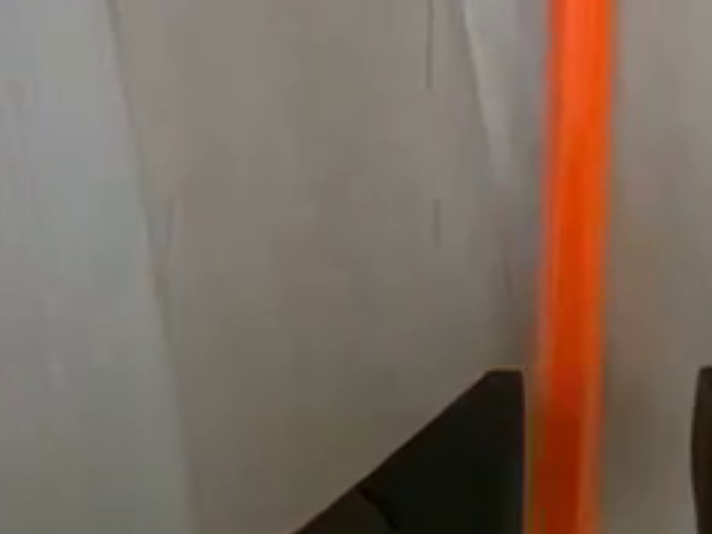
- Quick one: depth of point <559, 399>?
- Depth: 11.3 cm.
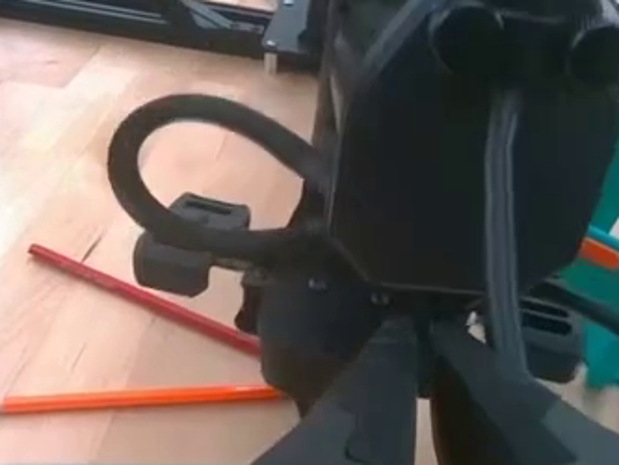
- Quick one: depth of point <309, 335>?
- Depth: 17.6 cm.
